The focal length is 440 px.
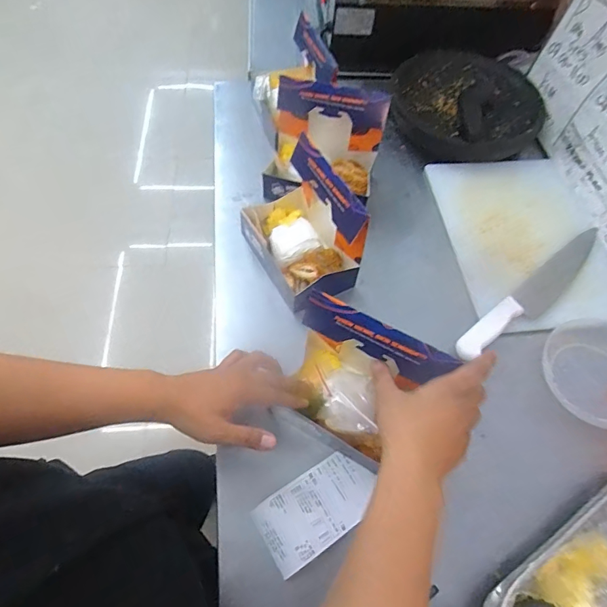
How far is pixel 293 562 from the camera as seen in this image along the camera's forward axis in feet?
1.56

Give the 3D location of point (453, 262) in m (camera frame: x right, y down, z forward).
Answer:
(0.238, -0.065, 0.700)

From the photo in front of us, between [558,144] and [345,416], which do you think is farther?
[558,144]

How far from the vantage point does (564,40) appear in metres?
0.80

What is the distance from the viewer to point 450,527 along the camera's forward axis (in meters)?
0.66

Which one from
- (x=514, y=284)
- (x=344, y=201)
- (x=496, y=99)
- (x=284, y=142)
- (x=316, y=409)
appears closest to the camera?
(x=316, y=409)

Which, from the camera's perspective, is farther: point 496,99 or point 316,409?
point 496,99

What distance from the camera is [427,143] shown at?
820 millimetres

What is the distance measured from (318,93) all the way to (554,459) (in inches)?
25.63

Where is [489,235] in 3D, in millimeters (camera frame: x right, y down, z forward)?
(307, -112, 726)

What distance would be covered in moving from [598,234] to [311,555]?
0.68 metres

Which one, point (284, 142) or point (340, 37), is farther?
point (340, 37)

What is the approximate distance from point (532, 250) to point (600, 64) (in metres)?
0.34

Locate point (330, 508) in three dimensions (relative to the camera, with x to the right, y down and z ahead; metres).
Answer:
(0.032, 0.240, 0.515)

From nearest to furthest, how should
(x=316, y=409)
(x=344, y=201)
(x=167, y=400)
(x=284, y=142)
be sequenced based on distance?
(x=167, y=400)
(x=316, y=409)
(x=344, y=201)
(x=284, y=142)

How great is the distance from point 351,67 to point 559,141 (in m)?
0.45

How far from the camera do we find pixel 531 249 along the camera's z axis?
720 millimetres

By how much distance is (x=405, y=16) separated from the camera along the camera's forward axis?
0.91 meters

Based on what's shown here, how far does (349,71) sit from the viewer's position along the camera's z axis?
0.95 m

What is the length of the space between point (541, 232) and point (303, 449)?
1.759 feet

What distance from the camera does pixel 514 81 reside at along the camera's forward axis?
2.895ft

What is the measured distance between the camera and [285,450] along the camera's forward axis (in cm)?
55.3

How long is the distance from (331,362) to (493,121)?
1.924 feet
